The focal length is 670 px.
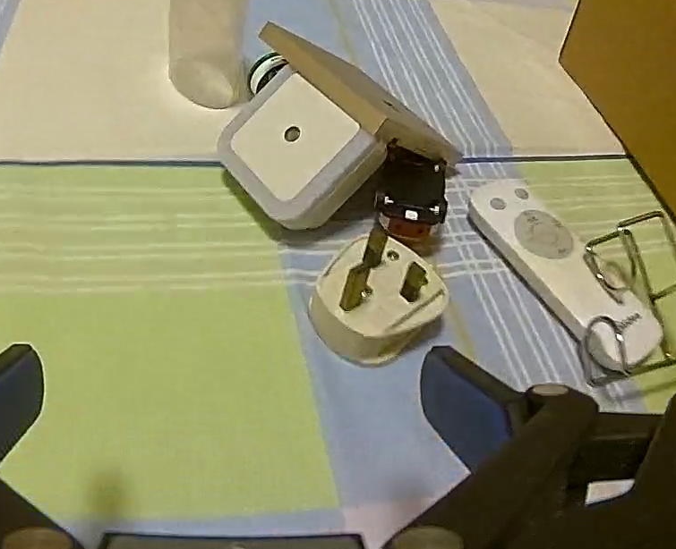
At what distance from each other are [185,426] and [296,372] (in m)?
0.048

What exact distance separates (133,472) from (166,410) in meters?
0.027

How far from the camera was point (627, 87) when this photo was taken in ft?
1.251

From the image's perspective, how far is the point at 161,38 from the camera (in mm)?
375

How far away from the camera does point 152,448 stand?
22.4 centimetres

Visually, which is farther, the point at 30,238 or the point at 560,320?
the point at 560,320

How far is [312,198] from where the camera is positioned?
0.281m

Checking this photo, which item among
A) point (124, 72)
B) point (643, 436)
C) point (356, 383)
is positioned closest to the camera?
point (643, 436)

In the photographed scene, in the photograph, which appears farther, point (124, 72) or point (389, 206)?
point (124, 72)

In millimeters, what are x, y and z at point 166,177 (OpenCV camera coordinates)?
(-82, -46, 309)

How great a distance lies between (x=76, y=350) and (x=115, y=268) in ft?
0.143

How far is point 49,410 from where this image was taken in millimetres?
223

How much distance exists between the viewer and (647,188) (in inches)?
14.88

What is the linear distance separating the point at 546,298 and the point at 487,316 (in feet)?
0.098

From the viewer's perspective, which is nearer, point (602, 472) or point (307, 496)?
point (602, 472)

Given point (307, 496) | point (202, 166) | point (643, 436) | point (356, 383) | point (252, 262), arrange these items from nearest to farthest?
point (643, 436)
point (307, 496)
point (356, 383)
point (252, 262)
point (202, 166)

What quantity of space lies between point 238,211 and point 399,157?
0.082 m

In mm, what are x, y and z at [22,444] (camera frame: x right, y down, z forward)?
(-108, 63, 212)

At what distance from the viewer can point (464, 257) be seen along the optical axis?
31.3 centimetres

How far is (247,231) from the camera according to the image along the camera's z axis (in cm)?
29.8

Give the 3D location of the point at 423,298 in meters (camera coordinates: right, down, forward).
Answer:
(0.034, 0.010, 0.268)

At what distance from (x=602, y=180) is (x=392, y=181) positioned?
0.485 ft

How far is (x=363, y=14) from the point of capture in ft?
1.429
